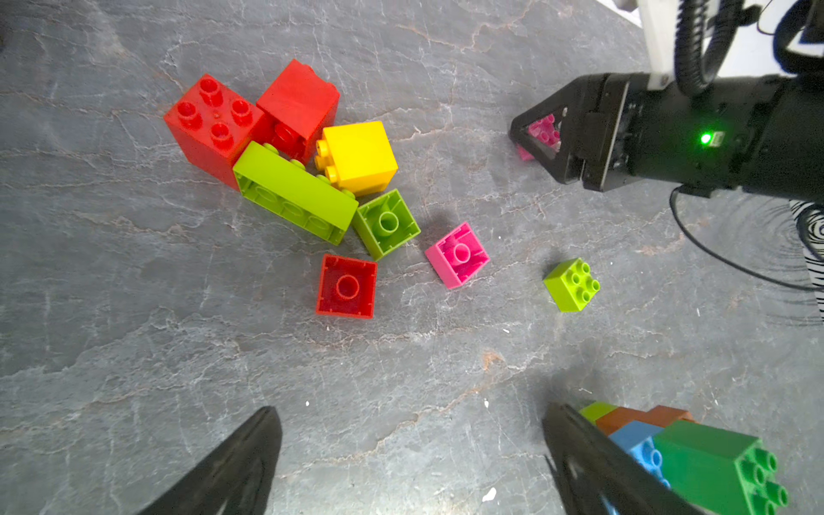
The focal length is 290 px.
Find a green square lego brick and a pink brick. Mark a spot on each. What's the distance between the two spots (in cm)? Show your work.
Green square lego brick: at (571, 283), depth ≈ 23.4 cm
Pink brick: at (456, 256), depth ≈ 20.9 cm
Gap across the image ≈ 9.9 cm
Depth gap = 23.4 − 20.9 = 2.5 cm
Straight-line distance = √(gap across the image² + depth gap²) = √(9.9² + 2.5²) = 10.2 cm
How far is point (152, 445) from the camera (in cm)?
13.9
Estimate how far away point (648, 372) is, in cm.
28.0
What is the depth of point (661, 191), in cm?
35.2
